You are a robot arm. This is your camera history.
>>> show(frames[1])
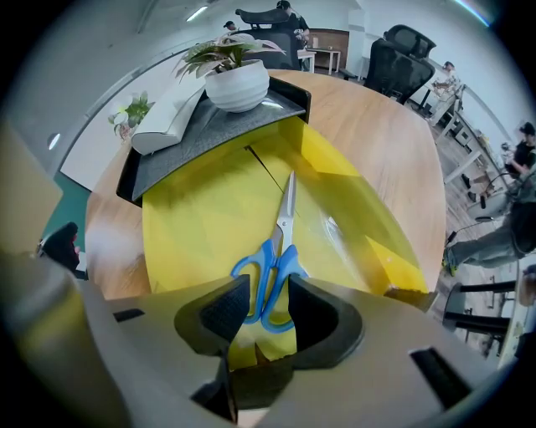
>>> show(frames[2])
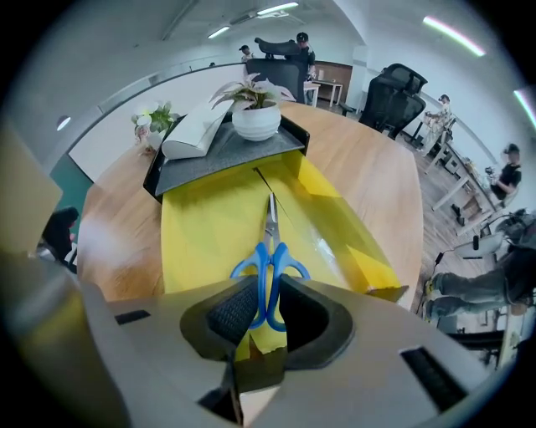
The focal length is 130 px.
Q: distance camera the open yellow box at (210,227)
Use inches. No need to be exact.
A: 6 in.
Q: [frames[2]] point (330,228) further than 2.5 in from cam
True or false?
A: True.
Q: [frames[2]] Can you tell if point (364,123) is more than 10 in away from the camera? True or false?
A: True.
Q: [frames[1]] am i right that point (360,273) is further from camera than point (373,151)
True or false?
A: False.
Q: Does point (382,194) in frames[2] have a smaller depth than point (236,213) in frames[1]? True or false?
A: False.
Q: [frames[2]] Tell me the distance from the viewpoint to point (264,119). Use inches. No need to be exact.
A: 5 in.
